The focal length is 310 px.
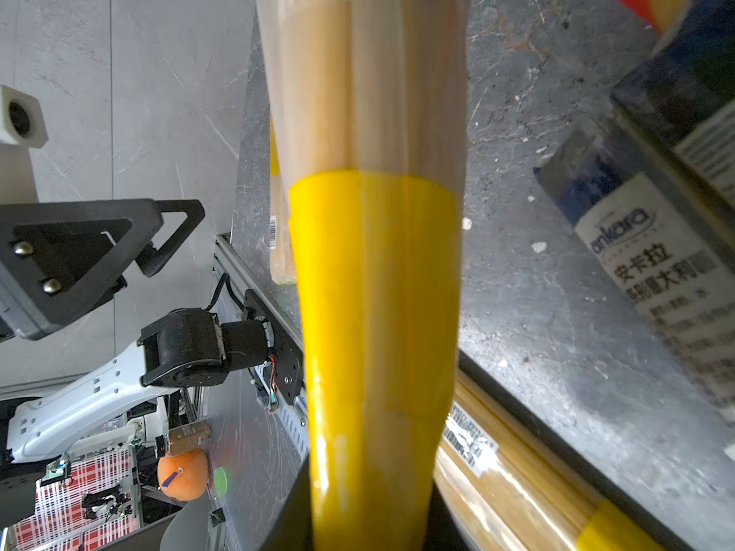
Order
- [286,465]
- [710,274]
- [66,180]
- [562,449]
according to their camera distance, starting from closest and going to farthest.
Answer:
[710,274], [562,449], [286,465], [66,180]

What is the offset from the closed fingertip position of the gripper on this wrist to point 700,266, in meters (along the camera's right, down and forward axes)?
(0.118, -0.053, 0.014)

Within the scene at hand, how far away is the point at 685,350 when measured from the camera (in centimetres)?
11.9

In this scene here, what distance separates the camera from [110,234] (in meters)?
0.190

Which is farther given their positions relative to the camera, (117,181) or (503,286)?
(117,181)

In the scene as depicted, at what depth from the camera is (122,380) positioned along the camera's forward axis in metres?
0.352

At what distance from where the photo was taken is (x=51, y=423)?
0.359 m

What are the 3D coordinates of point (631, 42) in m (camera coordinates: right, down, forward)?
(0.126, -0.104, 0.147)

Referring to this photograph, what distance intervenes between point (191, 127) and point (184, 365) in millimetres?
432

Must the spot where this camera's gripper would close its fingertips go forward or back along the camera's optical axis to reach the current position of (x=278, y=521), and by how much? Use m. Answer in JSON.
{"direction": "back", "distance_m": 0.031}

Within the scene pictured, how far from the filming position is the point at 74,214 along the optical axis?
16.9 centimetres

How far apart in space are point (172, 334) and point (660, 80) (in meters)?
0.436

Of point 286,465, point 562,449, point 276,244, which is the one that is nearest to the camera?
point 562,449

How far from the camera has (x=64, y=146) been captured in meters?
0.482

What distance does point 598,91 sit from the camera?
0.157 metres

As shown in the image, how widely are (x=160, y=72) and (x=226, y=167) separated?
0.171 m

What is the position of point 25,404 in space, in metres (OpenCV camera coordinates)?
(-0.409, 0.145, 0.369)

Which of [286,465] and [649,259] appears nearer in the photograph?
[649,259]

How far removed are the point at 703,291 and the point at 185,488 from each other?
0.874 metres

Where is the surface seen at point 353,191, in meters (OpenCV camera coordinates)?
(-0.003, -0.013, 0.052)

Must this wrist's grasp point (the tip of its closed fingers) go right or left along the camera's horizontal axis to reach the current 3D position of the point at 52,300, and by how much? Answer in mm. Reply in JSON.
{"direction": "left", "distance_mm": 168}

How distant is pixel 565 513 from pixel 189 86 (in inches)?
27.93

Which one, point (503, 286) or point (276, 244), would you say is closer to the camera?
point (503, 286)

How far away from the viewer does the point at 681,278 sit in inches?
4.48

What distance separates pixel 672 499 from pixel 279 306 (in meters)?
0.412

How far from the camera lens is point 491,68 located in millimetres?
199

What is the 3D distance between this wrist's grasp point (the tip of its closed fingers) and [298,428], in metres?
0.345
